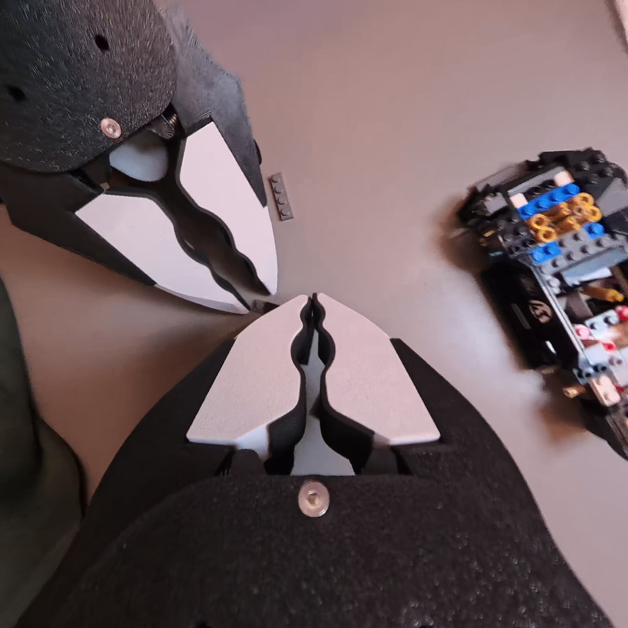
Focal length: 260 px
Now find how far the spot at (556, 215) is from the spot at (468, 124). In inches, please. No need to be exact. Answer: 3
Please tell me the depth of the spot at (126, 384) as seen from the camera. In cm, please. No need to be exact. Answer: 18
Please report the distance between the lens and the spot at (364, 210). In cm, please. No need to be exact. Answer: 17
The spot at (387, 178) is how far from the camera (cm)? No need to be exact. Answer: 17
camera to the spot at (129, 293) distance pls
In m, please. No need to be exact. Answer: 0.19
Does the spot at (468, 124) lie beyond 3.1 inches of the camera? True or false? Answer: True
